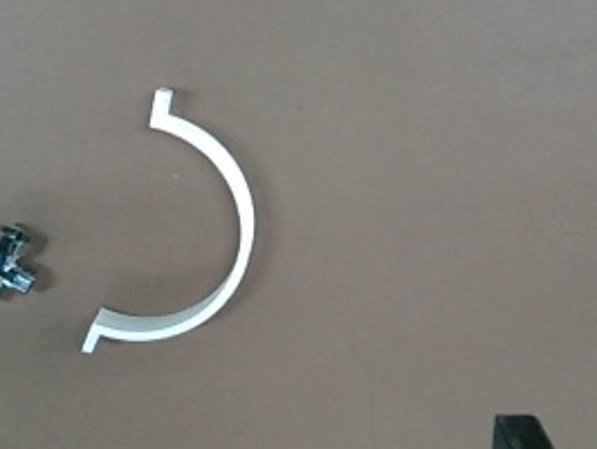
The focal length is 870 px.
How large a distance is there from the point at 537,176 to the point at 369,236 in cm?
12.5

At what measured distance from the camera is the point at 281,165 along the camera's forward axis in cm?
61.1

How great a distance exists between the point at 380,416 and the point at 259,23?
29.7cm

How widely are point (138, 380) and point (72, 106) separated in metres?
0.205

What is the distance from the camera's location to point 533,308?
0.633 metres

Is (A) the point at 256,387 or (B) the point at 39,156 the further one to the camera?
(A) the point at 256,387

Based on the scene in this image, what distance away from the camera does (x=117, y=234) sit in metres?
0.626

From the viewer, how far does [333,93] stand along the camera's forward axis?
597mm

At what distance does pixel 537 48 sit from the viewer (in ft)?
1.921

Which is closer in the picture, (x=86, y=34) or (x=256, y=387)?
(x=86, y=34)

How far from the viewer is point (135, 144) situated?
0.609m

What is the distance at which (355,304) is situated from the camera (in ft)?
2.085

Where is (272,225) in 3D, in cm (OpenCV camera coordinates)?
(-1.8, 0.0, 62.2)

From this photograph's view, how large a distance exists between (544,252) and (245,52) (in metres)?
0.253

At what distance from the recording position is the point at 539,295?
2.068ft

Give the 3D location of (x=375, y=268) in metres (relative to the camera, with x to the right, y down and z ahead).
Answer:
(0.055, 0.030, 0.628)

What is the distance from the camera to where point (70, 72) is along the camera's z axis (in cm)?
59.7

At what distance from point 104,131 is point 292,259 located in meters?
0.161

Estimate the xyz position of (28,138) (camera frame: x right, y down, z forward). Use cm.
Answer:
(-19.1, -6.1, 61.0)

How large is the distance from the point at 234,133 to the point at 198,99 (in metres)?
0.034
